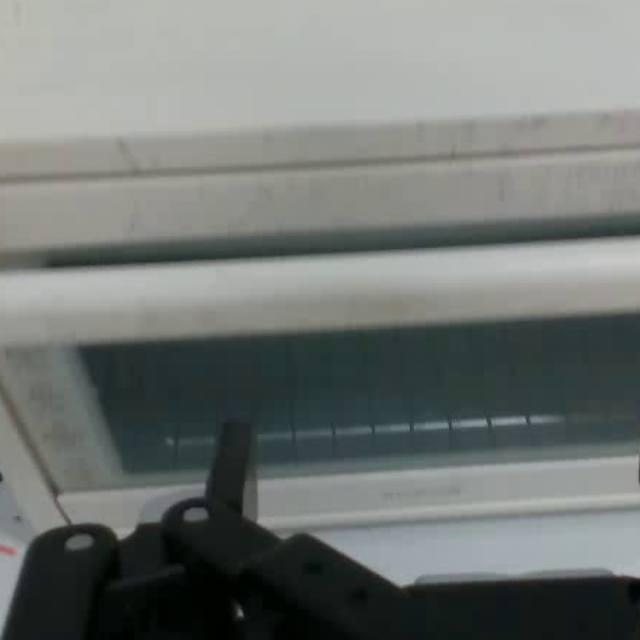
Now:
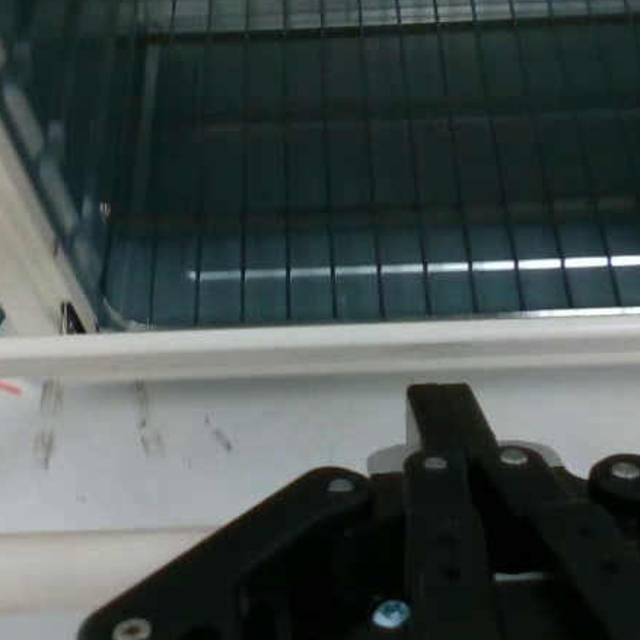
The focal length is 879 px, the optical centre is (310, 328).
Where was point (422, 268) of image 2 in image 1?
[369, 432]
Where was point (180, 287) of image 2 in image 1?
[158, 455]
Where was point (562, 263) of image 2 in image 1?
[488, 424]
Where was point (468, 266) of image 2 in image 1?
[409, 428]
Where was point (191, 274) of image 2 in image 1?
[170, 442]
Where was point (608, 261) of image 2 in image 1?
[527, 422]
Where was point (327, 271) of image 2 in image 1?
[287, 436]
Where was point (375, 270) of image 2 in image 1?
[329, 434]
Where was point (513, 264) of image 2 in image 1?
[447, 426]
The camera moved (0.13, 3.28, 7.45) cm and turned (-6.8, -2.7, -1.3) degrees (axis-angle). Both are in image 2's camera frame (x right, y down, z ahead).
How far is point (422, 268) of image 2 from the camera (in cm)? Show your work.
Same point in image 1: (369, 432)
Lens distortion: small
With the camera's turn undone = (369, 432) rotated by (6.8, 2.7, 1.3) degrees = (409, 329)
Parallax in y = 329 - 268 = 61 px
Pixels from centre = 329 - 328 = 1 px
Depth = (focal length * move down - pixels from centre * move ahead) / parallax = (879 * 3.28 - 1 * 7.45) / 61 = (2883.12 - 7.45) / 61 = 2875.67 / 61 = 47.1 cm
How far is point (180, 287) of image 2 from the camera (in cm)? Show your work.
Same point in image 1: (158, 455)
Lens distortion: small
With the camera's turn undone = (158, 455) rotated by (6.8, 2.7, 1.3) degrees = (200, 346)
Parallax in y = 346 - 287 = 59 px
Pixels from centre = 346 - 328 = 18 px
Depth = (focal length * move down - pixels from centre * move ahead) / parallax = (879 * 3.28 - 18 * 7.45) / 59 = (2883.12 - 134.1) / 59 = 2749.02 / 59 = 46.6 cm
